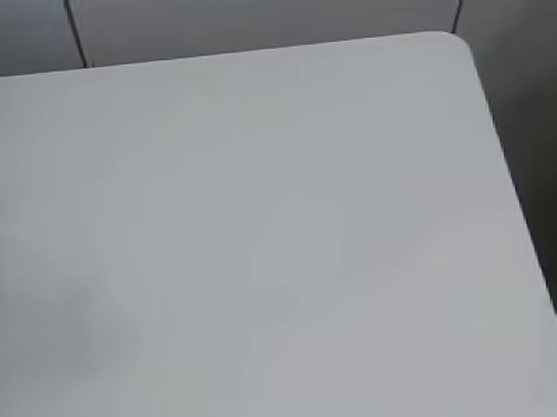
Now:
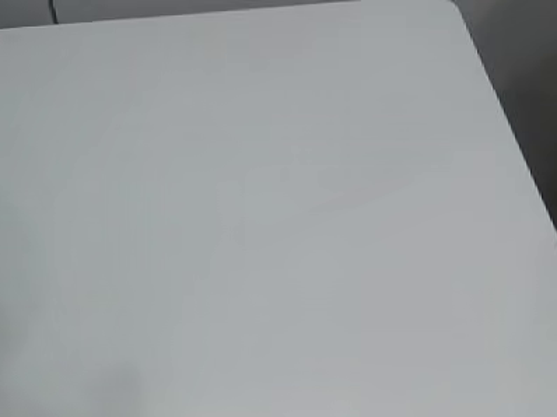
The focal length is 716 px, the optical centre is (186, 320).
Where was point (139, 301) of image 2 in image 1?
[171, 361]
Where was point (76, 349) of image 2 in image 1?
[118, 408]
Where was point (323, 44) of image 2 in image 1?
[336, 89]
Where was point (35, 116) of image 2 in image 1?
[71, 173]
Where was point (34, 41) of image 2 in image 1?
[66, 90]
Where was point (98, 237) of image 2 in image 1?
[133, 297]
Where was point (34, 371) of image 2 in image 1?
out of view
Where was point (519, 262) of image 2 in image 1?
[508, 320]
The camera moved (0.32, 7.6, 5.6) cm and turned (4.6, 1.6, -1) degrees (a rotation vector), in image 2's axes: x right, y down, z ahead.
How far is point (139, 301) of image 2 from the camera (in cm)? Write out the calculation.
Match in image 1: (171, 361)
Lens distortion: small
With the camera's turn undone = (171, 361) rotated by (-4.6, -1.6, 1) degrees = (150, 419)
Parallax in y = 419 - 301 = 118 px
Pixels from centre = 419 - 320 = 99 px
Depth = (focal length × move down - pixels from centre × move ahead) / parallax = (716 × 7.6 - 99 × 5.6) / 118 = (5441.6 - 554.4) / 118 = 4887.2 / 118 = 41.4 cm
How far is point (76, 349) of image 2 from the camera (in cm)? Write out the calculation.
Match in image 1: (118, 408)
Lens distortion: small
With the camera's turn undone = (118, 408) rotated by (-4.6, -1.6, 1) degrees = (95, 466)
Parallax in y = 466 - 349 = 117 px
Pixels from centre = 466 - 320 = 146 px
Depth = (focal length × move down - pixels from centre × move ahead) / parallax = (716 × 7.6 - 146 × 5.6) / 117 = (5441.6 - 817.6) / 117 = 4624 / 117 = 39.5 cm
